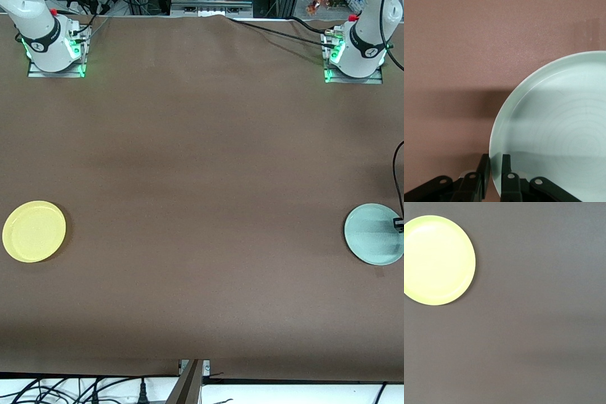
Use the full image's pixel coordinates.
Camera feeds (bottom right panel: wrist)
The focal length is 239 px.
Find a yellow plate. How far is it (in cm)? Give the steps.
Location: (432, 260)
Edges: (432, 215), (432, 305)
Apparent size = 305 - 215 = 90 px
True size ≈ 18.7 cm
Depth = focal length * true size / apparent size = 239 * 18.7 / 90 = 49.7 cm
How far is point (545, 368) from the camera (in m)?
0.600
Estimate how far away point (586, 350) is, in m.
0.585
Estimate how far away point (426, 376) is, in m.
0.613
